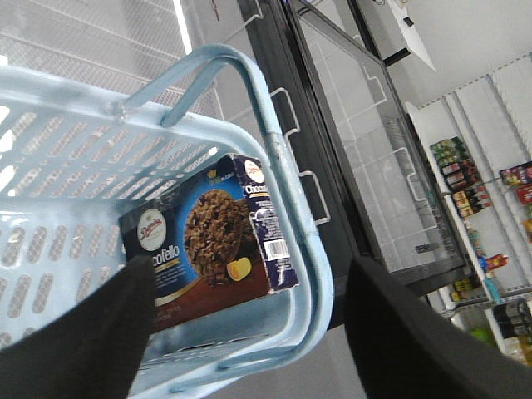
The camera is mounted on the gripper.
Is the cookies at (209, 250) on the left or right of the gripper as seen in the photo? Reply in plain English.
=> The lateral correction needed for the cookies at (209, 250) is to the left.
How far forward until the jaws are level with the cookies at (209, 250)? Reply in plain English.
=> To be level with the cookies at (209, 250), the gripper must still advance 7.7 inches.
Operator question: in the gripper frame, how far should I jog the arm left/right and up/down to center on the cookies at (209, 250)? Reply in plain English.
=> To center the cookies at (209, 250) on the tool axis, the gripper moves 1.4 inches left and 4.2 inches down.
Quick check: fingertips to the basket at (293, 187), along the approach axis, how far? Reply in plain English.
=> In the gripper's forward direction, the gap from the tips to the basket at (293, 187) measures 3.2 inches.
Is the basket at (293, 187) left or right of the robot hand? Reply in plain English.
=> Aligning the TCP with the basket at (293, 187) requires a shift to the right.
